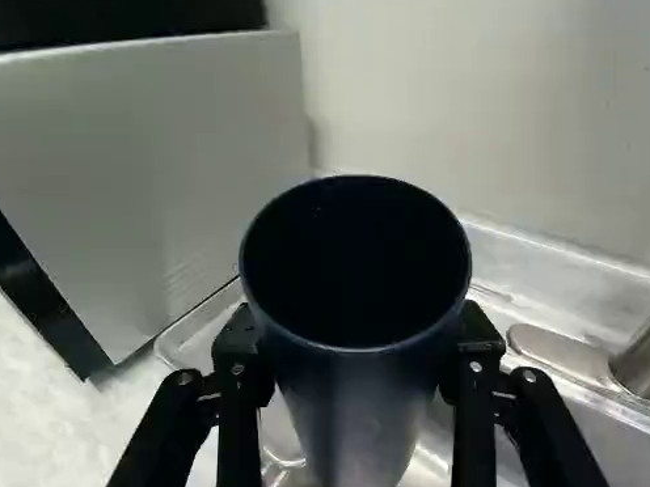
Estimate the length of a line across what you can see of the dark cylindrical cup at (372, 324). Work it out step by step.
Real size ≈ 13.1 cm
Edge pixels: (329, 178), (411, 452)
Apparent size = sqrt((411 - 329)^2 + (452 - 178)^2) = 286 px
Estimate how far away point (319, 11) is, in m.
0.44
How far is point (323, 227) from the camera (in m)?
0.15
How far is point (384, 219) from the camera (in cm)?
14.9
